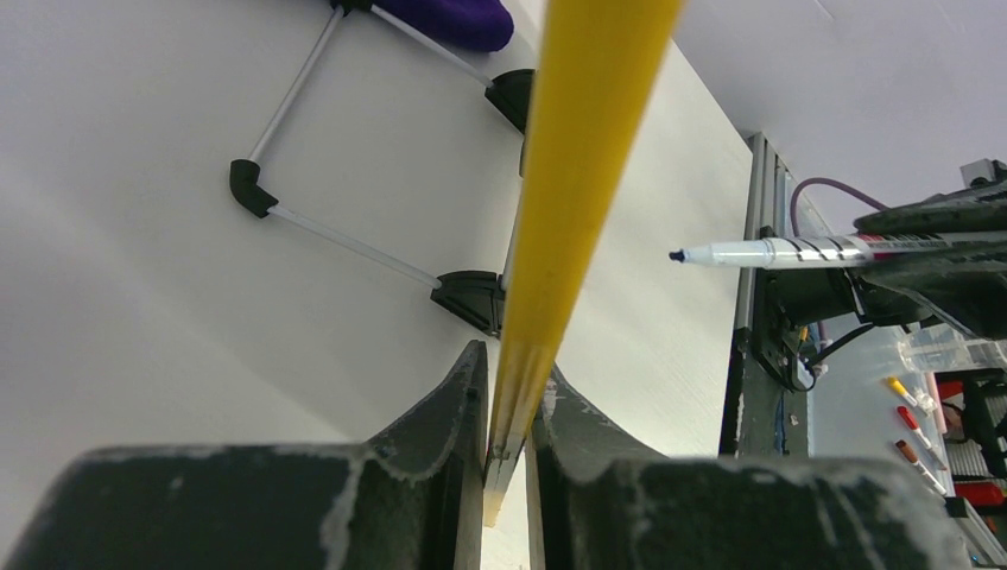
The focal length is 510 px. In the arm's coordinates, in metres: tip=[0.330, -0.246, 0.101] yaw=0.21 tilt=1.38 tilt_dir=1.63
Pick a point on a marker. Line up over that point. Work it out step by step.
Marker: pixel (857, 249)
Going straight down, the gripper lands at: (369, 410)
Gap right in the picture ≈ 0.092 m
Gap up in the picture ≈ 0.033 m
Picture right, in the arm's axes = (cos(yaw), sin(yaw)) = (cos(0.21), sin(0.21)) = (0.978, 0.208)
Picture up, in the arm's axes = (-sin(yaw), cos(yaw)) = (-0.208, 0.978)
Move = gap right · picture right + gap up · picture up = 0.092 · (0.978, 0.208) + 0.033 · (-0.208, 0.978) = (0.083, 0.051) m
Goal = tip + move = (0.330, -0.246) + (0.083, 0.051) = (0.413, -0.195) m
Distance to move = √(0.083² + 0.051²) = 0.097 m
Lined up to begin with (within 0.02 m)? 0.097 ≥ 0.02, so no
